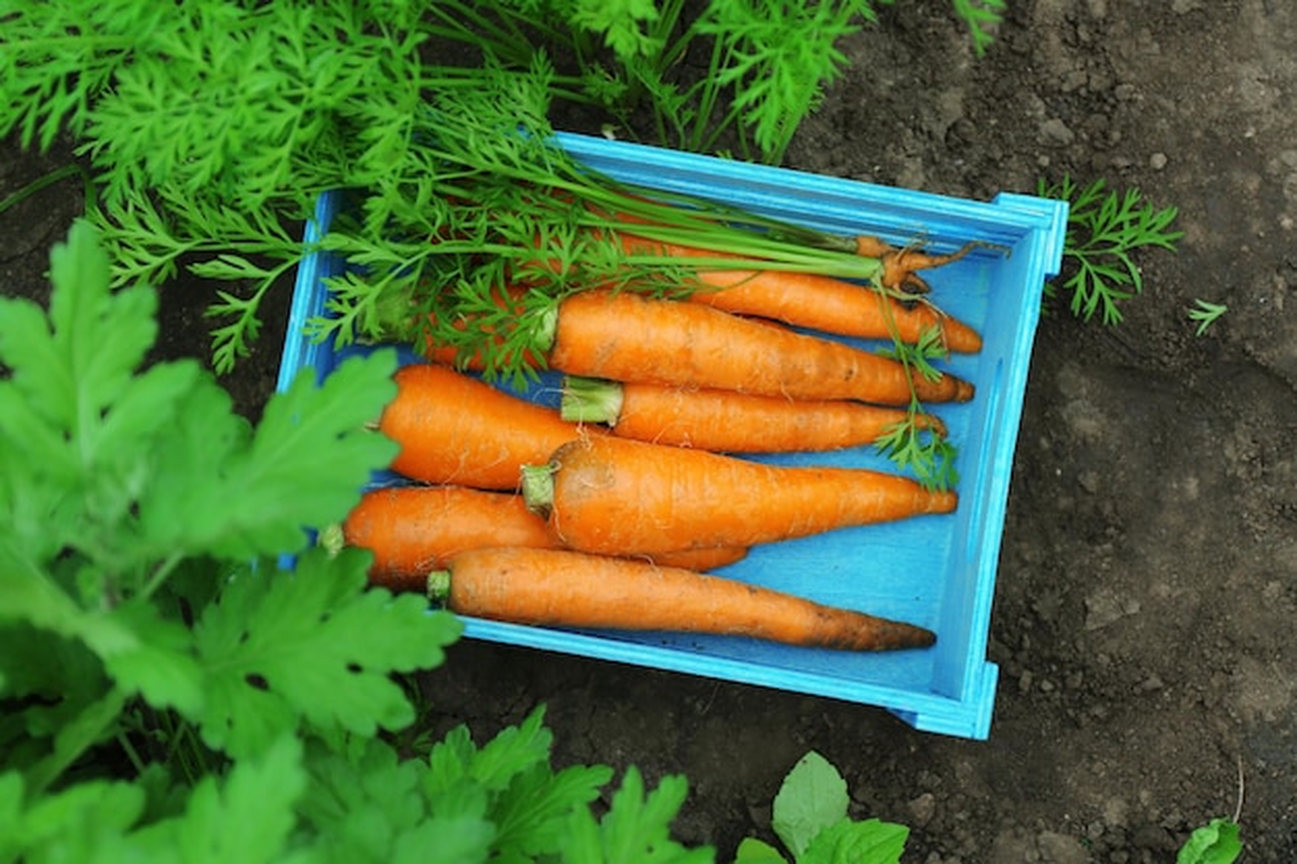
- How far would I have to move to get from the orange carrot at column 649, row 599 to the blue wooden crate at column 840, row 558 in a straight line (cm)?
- The orange carrot at column 649, row 599 and the blue wooden crate at column 840, row 558 are 8.6 cm apart.
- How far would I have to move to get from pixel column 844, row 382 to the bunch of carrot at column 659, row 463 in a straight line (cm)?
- Pixel column 844, row 382 and the bunch of carrot at column 659, row 463 are 8.1 cm apart.
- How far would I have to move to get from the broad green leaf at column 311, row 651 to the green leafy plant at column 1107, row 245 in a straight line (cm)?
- The broad green leaf at column 311, row 651 and the green leafy plant at column 1107, row 245 are 40.1 cm apart.
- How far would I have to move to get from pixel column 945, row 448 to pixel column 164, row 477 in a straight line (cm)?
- Pixel column 945, row 448 and pixel column 164, row 477 are 32.6 cm apart.
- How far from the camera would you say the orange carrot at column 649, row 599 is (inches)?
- Relative to the camera, the orange carrot at column 649, row 599 sits at a depth of 28.7 in.
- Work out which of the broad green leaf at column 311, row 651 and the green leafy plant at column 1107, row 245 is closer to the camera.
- Between the broad green leaf at column 311, row 651 and the green leafy plant at column 1107, row 245, the one more in the foreground is the broad green leaf.
